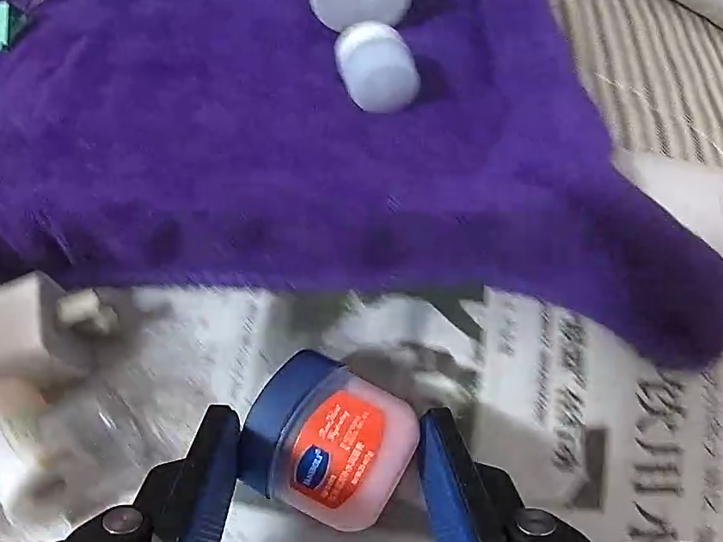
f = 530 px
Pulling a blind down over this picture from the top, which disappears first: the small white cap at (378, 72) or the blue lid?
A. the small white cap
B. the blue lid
A. the small white cap
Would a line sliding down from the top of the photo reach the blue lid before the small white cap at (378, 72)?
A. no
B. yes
A. no
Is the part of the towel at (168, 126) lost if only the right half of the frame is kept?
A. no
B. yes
B. yes
